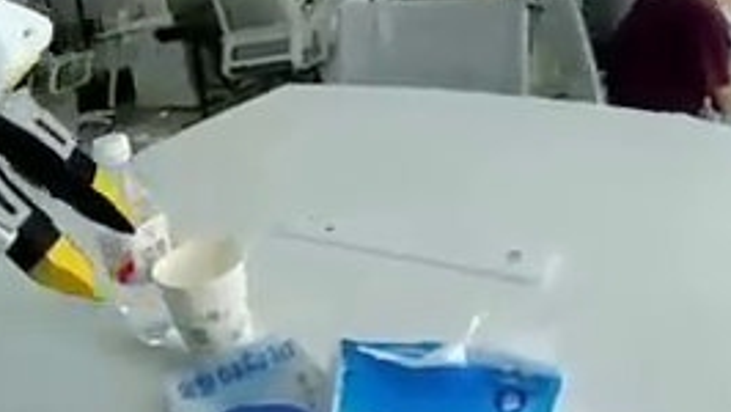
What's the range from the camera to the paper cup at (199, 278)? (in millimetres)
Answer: 448
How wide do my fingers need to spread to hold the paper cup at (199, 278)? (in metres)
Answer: 0.060
